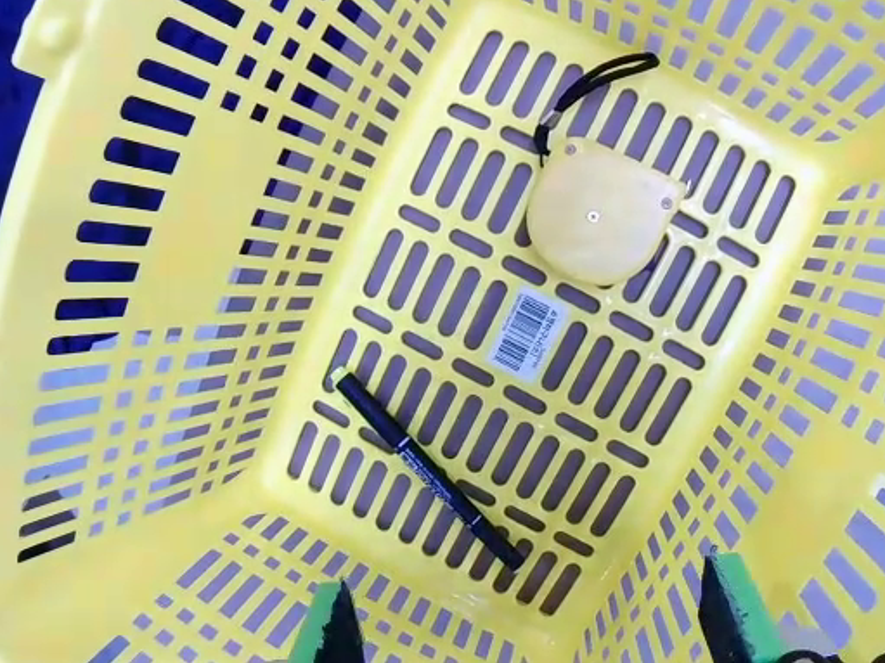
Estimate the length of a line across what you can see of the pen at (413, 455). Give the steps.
True size ≈ 13.4 cm
Endpoints: (334, 371), (518, 567)
Apparent size = sqrt((518 - 334)^2 + (567 - 371)^2) = 269 px
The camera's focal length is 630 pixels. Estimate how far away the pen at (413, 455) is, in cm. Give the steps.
Distance = focal length * true size / apparent size = 630 * 13.4 / 269 = 31.4 cm
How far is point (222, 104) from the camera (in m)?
0.17
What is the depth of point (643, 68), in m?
0.24
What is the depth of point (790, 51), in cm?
18.1
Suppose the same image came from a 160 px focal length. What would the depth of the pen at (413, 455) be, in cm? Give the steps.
Distance = focal length * true size / apparent size = 160 * 13.4 / 269 = 8.0 cm
